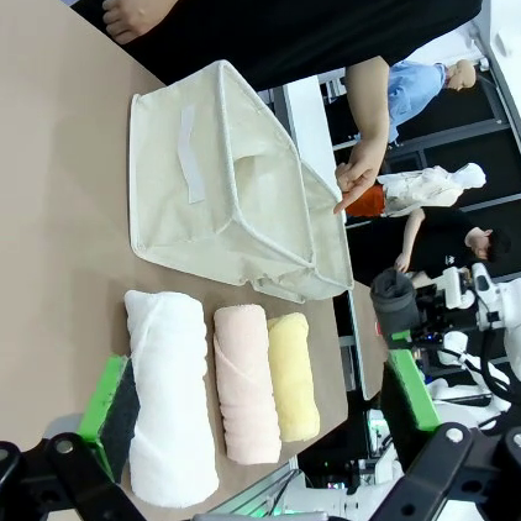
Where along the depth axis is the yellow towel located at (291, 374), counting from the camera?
69.5 cm or so.
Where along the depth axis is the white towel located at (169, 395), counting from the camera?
38.8 cm or so.
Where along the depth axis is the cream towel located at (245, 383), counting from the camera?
55.2 cm or so.
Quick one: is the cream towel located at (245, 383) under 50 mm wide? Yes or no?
no
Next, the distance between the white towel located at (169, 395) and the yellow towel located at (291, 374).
34.5 cm or so.
